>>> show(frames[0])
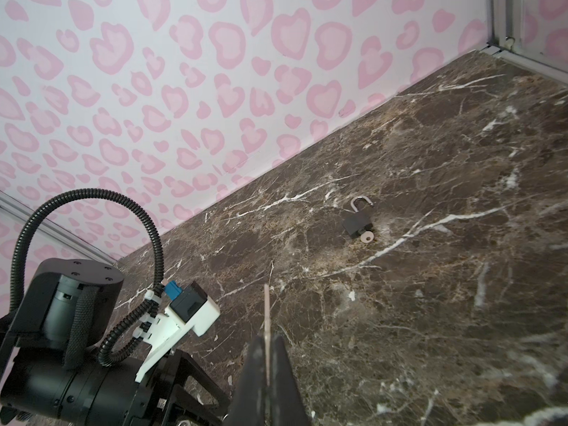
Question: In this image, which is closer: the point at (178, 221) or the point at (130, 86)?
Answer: point at (130, 86)

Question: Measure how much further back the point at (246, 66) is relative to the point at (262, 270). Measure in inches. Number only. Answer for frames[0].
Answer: 3.1

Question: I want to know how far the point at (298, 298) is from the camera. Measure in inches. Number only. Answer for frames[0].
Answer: 12.9

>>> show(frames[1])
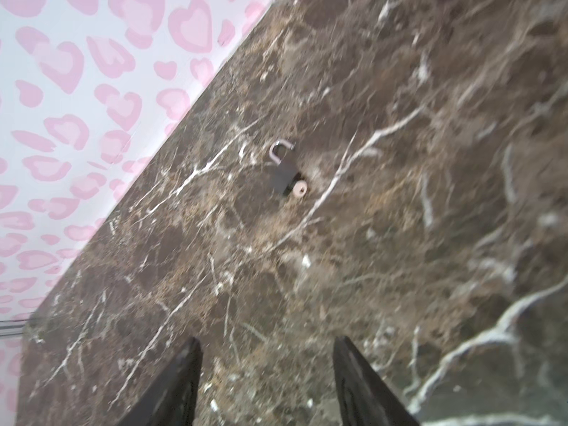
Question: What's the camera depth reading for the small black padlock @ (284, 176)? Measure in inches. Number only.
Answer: 10.9

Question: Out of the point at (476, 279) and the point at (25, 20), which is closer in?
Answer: point at (476, 279)

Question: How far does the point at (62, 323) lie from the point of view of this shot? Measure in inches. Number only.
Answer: 19.7

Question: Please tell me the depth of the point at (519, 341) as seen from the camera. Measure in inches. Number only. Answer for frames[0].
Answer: 7.9

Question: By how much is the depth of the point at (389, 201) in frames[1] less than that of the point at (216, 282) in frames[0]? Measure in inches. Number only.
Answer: 8.4

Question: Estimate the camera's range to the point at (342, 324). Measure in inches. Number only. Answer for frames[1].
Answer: 8.8

